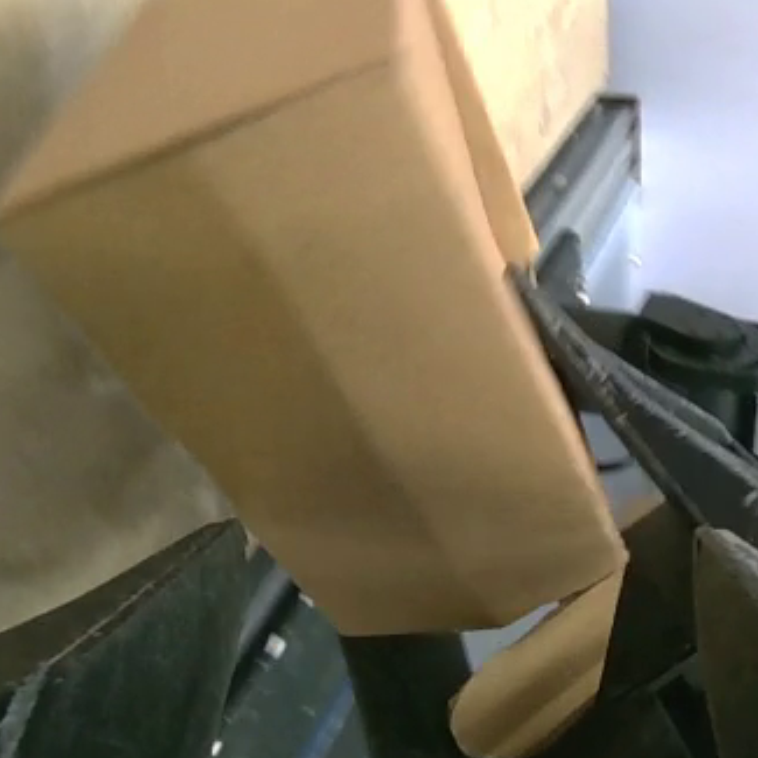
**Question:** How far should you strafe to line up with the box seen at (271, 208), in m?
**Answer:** left by 0.025 m

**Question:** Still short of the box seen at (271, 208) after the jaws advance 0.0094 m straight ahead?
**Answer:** yep

